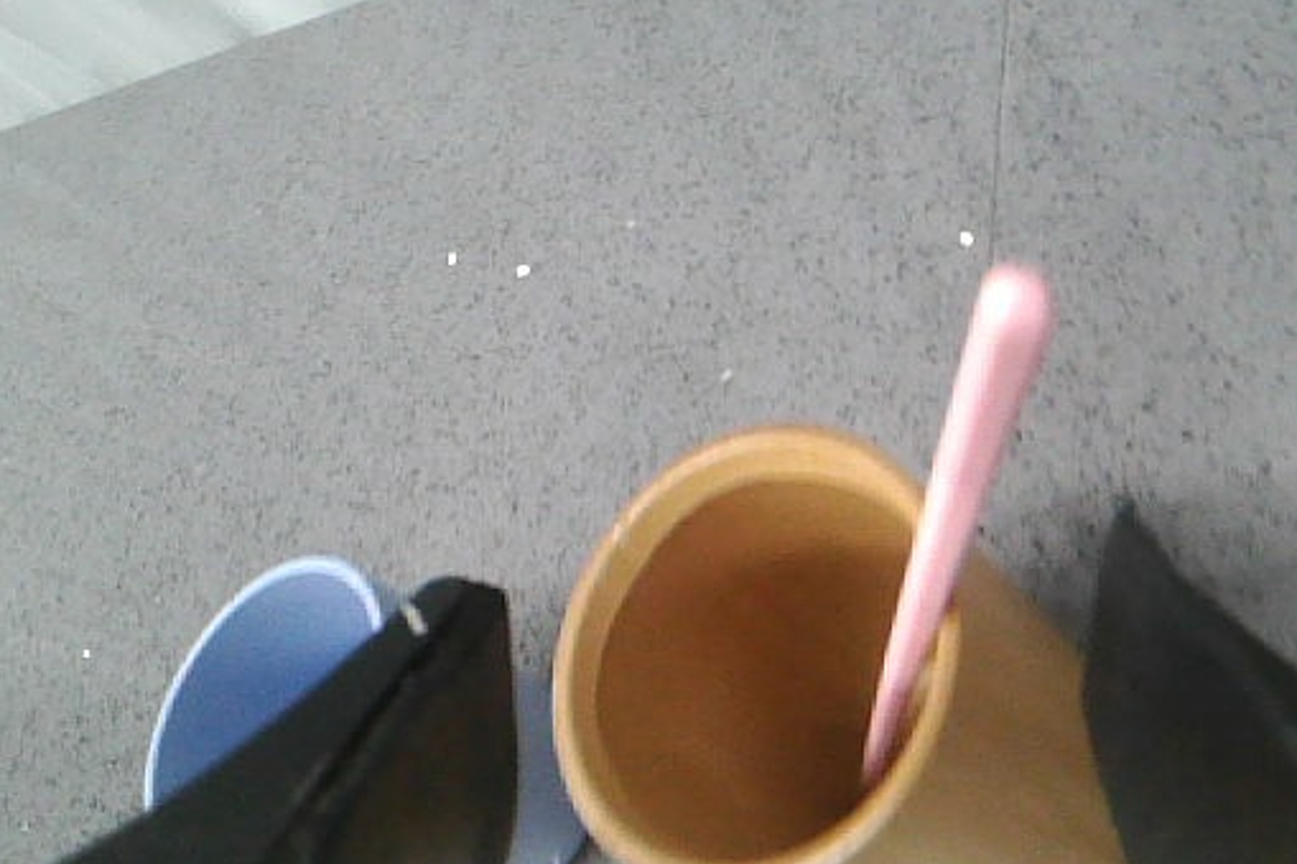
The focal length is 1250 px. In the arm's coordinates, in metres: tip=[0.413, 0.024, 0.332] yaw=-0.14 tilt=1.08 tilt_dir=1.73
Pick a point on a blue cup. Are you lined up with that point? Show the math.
Blue cup: at (307, 612)
Going straight down, the gripper lands: below the image
Offset right in the image ≈ -0.217 m
Offset up in the image ≈ 0.099 m
Image right, in the arm's axes = (cos(yaw), sin(yaw)) = (cos(-0.14), sin(-0.14)) = (0.990, -0.140)
Image up, in the arm's axes = (-sin(yaw), cos(yaw)) = (0.140, 0.990)
Move = offset right × image right + offset up × image up = -0.217 × (0.990, -0.140) + 0.099 × (0.140, 0.990) = (-0.201, 0.128) m
New position = tip + move = (0.413, 0.024) + (-0.201, 0.128) = (0.212, 0.152) m
Length of the move = √((-0.201)² + 0.128²) = 0.238 m
Lined up (within 0.02 m)? 0.238 ≥ 0.02, so no
